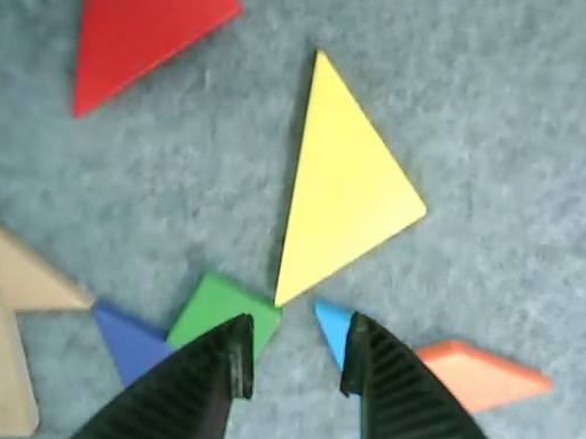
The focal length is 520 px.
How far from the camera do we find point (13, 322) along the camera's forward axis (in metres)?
0.208

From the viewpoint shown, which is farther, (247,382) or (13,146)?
(13,146)

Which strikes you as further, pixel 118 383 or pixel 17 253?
pixel 118 383

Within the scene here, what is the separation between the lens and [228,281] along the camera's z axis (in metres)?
0.204

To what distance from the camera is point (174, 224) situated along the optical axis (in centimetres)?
20.1

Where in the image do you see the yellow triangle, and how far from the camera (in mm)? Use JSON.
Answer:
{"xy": [342, 200], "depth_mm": 189}

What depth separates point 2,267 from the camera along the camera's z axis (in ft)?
0.644

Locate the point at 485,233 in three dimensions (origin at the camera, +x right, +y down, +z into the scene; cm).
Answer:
(7.5, 0.5, 20.3)

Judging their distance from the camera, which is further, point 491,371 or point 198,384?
point 491,371

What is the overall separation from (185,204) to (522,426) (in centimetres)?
17.9

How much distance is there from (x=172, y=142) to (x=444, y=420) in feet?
0.454

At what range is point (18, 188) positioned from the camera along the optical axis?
0.643 feet

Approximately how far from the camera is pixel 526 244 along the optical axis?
0.204 m

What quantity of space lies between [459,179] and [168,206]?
11.1 cm

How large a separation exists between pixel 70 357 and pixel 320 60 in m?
0.160

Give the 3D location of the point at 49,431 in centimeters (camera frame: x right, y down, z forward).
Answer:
(-11.0, 9.6, 23.2)

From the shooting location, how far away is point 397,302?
21.2cm

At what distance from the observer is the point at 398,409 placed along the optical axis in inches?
3.64
